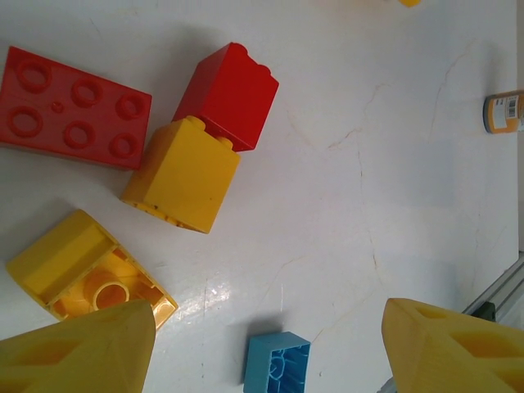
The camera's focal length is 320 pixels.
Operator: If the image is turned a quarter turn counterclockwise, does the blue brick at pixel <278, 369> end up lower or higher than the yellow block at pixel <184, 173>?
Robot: Higher
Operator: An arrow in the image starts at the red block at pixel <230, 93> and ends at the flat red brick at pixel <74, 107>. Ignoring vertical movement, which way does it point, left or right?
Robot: Left
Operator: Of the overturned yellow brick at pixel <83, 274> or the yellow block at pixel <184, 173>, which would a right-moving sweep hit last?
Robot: The yellow block
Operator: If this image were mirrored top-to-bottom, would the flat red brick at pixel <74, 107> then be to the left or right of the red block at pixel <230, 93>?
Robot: Left
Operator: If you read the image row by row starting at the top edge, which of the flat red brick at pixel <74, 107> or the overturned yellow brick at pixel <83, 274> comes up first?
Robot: The flat red brick
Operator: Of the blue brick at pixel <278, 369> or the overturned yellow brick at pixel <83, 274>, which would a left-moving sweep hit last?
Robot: The overturned yellow brick
